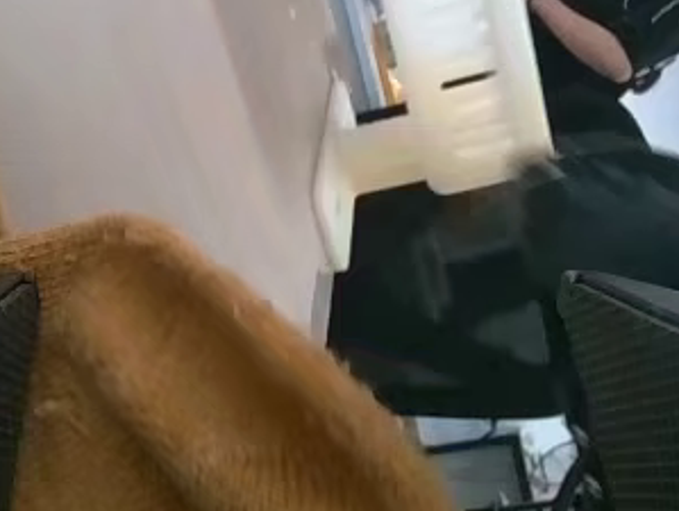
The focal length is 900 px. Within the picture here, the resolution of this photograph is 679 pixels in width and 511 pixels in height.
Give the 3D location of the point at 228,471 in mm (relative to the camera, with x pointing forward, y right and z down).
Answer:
(98, -12, 23)

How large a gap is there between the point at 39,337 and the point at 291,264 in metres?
0.249

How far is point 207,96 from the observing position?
28.5 cm

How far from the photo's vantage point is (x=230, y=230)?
27.9 centimetres

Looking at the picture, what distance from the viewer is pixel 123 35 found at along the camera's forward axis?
8.66 inches

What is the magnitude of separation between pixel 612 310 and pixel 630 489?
0.017m

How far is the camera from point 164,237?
4.21 inches

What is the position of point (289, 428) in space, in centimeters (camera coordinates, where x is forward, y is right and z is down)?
(9.9, -0.6, 1.9)

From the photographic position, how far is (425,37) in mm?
331

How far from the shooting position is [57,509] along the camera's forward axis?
0.097 m

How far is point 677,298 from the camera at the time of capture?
92 millimetres

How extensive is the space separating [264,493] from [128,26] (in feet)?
0.523

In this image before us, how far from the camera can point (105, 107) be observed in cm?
19.7

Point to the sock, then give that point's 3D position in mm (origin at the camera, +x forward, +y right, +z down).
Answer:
(171, 432), at (99, -19, 20)

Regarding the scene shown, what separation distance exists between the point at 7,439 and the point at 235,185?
20.7 centimetres

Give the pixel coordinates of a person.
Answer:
(623, 1)
